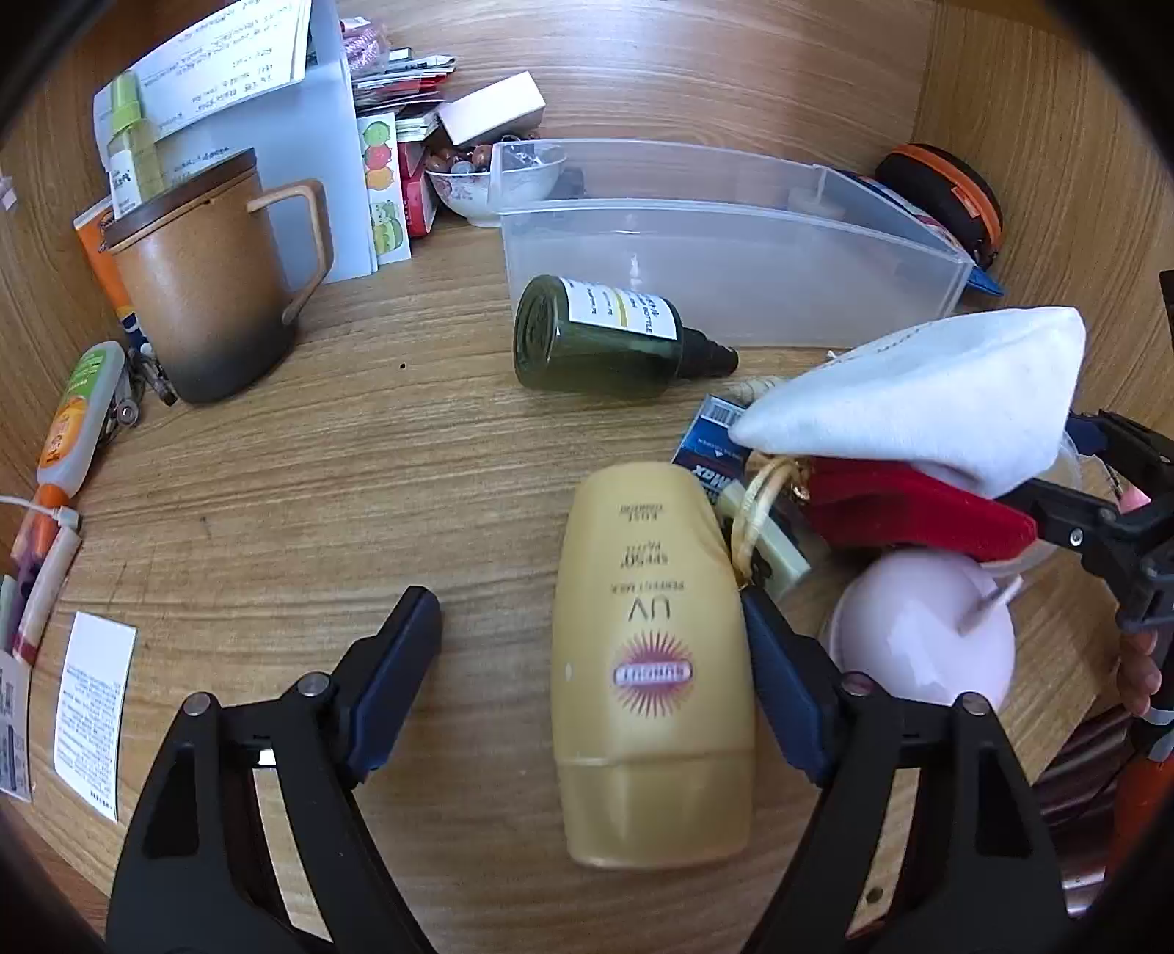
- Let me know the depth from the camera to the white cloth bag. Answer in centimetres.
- around 8.3 cm
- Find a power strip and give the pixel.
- power strip not found
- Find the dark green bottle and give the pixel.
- x=602, y=342
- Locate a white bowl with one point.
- x=477, y=186
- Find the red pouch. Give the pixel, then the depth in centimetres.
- x=902, y=508, 9.0 cm
